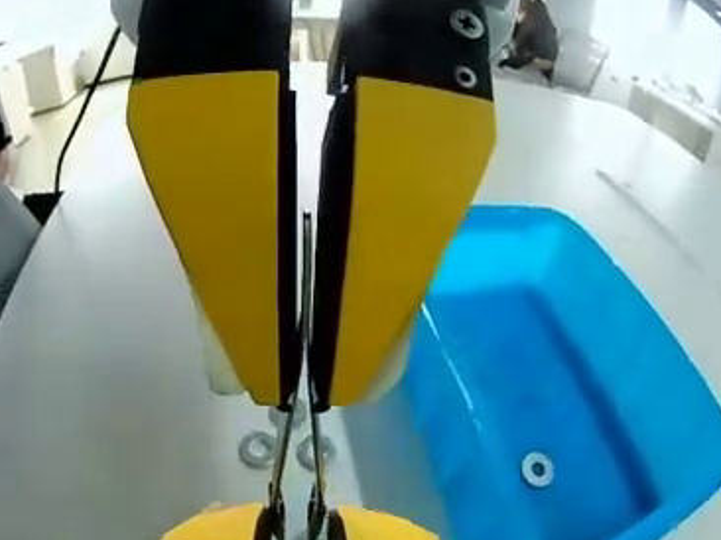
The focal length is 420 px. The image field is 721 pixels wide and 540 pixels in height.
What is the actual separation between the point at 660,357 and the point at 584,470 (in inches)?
2.40

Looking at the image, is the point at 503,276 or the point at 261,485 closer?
the point at 261,485

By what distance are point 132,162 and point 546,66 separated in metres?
2.137

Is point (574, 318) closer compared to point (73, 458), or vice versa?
point (73, 458)

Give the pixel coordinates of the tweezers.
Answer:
(280, 472)

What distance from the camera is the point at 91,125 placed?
8.276 ft

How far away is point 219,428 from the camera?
0.151m

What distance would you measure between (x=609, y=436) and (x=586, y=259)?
9.1 cm

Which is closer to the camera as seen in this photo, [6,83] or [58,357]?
[58,357]

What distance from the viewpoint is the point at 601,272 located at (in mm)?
190

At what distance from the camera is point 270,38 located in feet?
0.166

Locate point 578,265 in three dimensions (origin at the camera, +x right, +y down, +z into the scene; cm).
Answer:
(11.9, -0.6, 20.6)

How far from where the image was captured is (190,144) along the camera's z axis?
0.049m

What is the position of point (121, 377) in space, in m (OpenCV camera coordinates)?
(-0.108, 0.047, 0.163)

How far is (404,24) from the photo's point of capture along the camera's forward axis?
0.177ft

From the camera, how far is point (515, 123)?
537 mm

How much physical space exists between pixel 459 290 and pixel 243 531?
174mm

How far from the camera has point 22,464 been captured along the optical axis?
11.8cm
